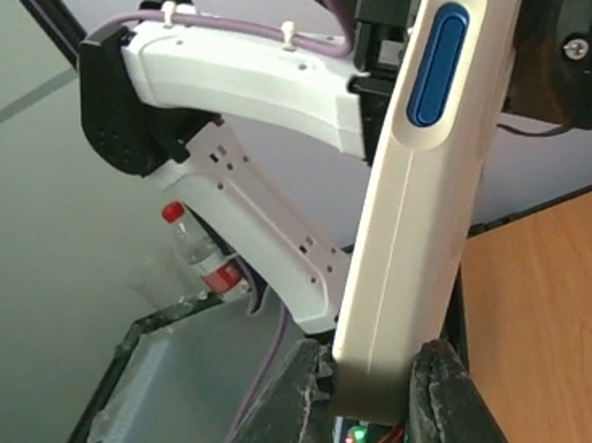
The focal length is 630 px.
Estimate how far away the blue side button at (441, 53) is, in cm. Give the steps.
Actual size ≈ 1.9 cm
Edge pixels: (420, 127), (455, 4)
Size in the image = √((455 − 420)² + (127 − 4)²) = 128 px
Depth = focal length × actual size / size in the image = 630 × 1.9 / 128 = 9.4 cm
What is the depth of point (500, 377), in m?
0.596
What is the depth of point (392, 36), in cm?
23.4
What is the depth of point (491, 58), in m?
0.093
